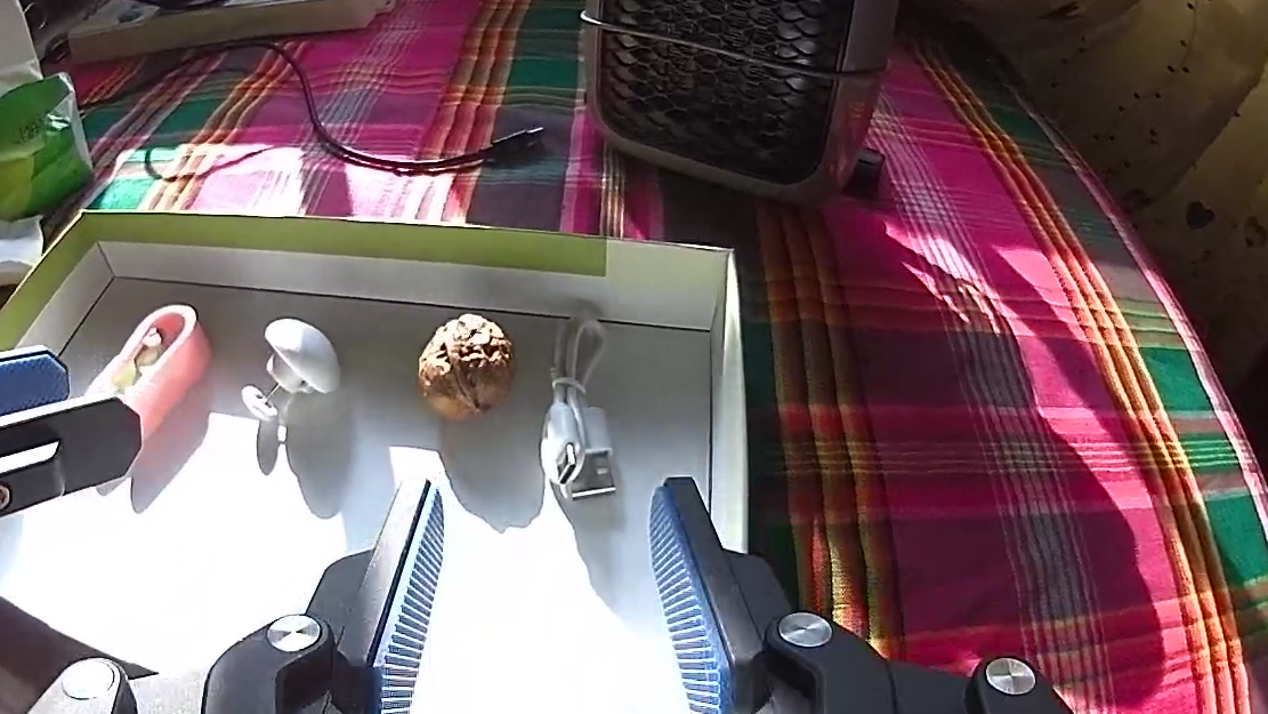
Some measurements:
### Which edge should a side-to-side scan start from, left or right, if the pink clip is meant to come ahead of the walnut? Format: JSON
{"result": "left"}

### If a grasp were aimed at the exact centre of this view, on which side of the gripper would the pink clip be, right or left? Format: JSON
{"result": "left"}

### If the white mushroom-shaped hook were knocked straight sideways toward the closer of the photo's left and right edges, which edge would it head for, right or left? Format: JSON
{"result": "left"}

### If a marble started at the white mushroom-shaped hook and rolled straight toward the left edge of the photo, would it cross the photo's centre line? Format: JSON
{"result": "no"}

